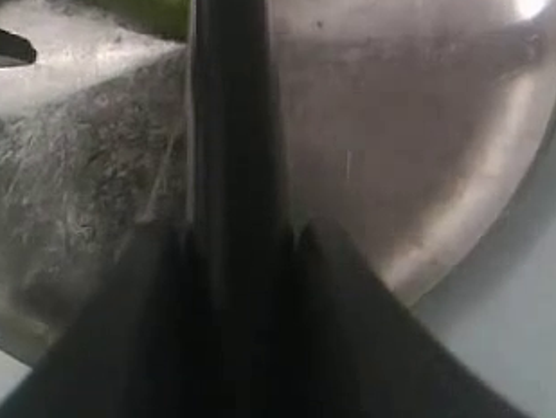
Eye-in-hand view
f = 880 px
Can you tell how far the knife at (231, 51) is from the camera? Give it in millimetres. Roughly 126mm
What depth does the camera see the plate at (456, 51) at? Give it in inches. Roughly 12.7in
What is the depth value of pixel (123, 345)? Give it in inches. Roughly 3.5in
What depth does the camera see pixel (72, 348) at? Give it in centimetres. Roughly 8.7cm
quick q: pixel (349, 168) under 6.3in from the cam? No
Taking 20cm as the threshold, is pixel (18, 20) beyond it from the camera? Yes
